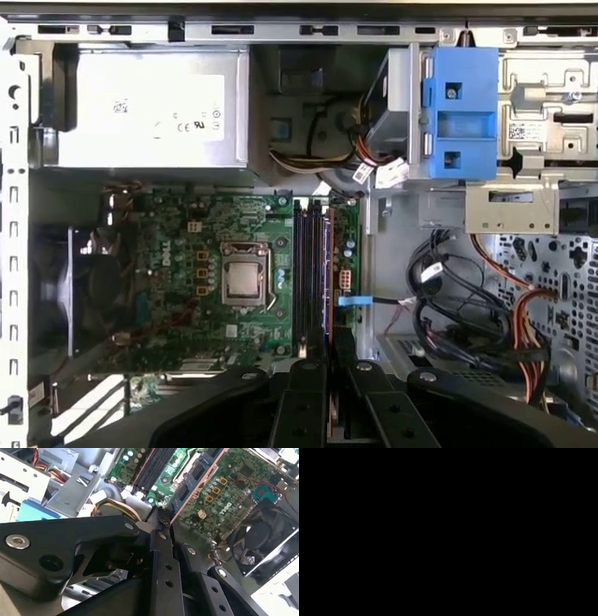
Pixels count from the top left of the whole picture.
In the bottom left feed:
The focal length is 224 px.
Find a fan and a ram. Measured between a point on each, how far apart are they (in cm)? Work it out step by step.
Fan: at (263, 535), depth ~ 30.6 cm
Ram: at (201, 468), depth ~ 14.9 cm
Difference across the image ~ 12.7 cm
Depth difference = 30.6 - 14.9 = 15.7 cm
Straight-line distance = sqrt(difference across the image**2 + depth difference**2) = sqrt(12.7**2 + 15.7**2) = 20.2 cm
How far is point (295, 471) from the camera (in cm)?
32.8
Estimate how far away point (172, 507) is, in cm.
16.1
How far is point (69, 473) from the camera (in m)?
0.321
